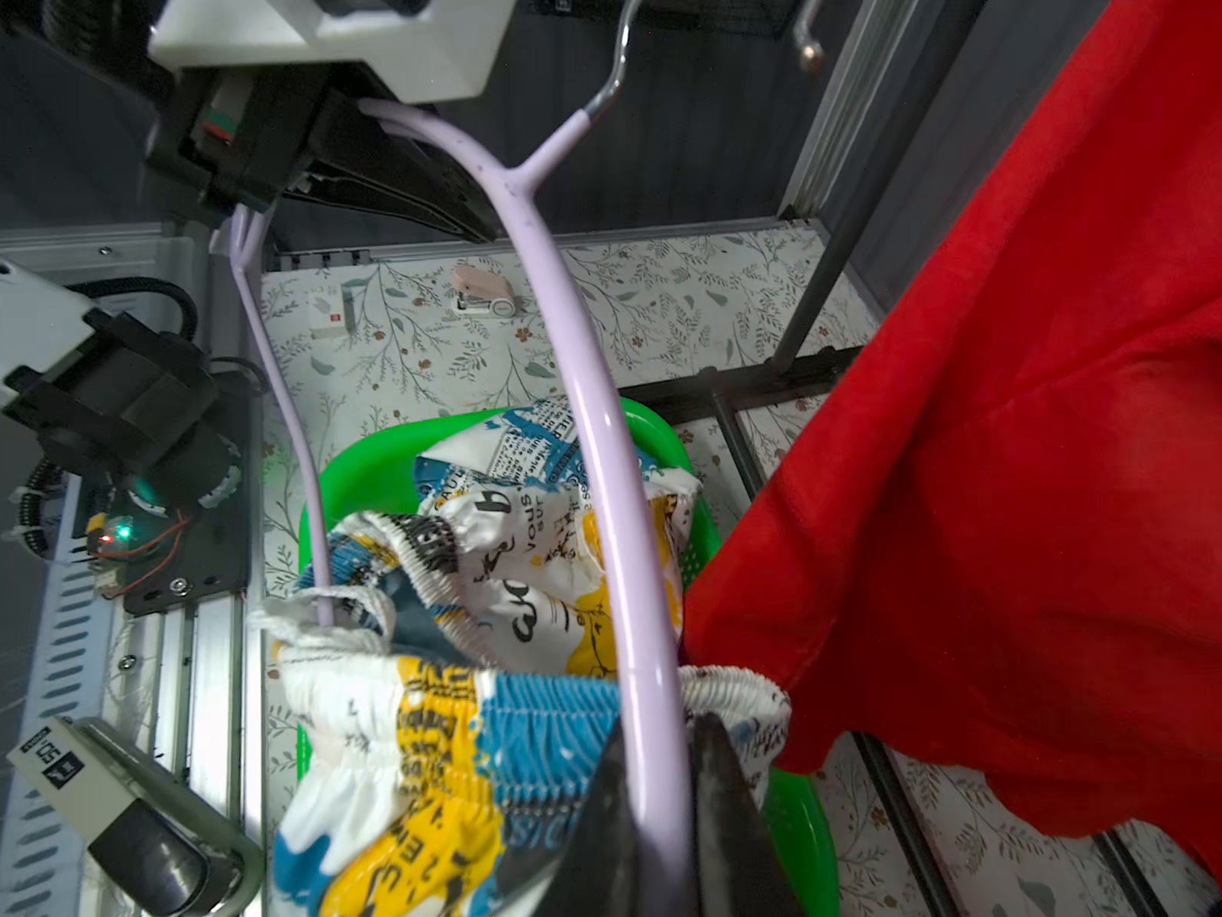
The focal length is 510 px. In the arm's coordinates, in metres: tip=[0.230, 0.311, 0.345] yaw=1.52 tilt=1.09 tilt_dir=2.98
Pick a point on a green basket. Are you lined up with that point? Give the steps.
Green basket: at (370, 475)
Where the gripper would land if it went straight down: (679, 743)
Offset right in the picture ≈ -0.169 m
Offset up in the picture ≈ 0.181 m
Picture right, in the arm's axes = (cos(yaw), sin(yaw)) = (cos(1.52), sin(1.52)) = (0.051, 0.999)
Picture up, in the arm's axes = (-sin(yaw), cos(yaw)) = (-0.999, 0.051)
Move = offset right × picture right + offset up × picture up = -0.169 × (0.051, 0.999) + 0.181 × (-0.999, 0.051) = (-0.189, -0.160) m
Target = tip + move = (0.230, 0.311) + (-0.189, -0.160) = (0.041, 0.151) m
Distance to move = √((-0.189)² + (-0.160)²) = 0.248 m
Lined up (within 0.02 m)? 0.248 ≥ 0.02, so no
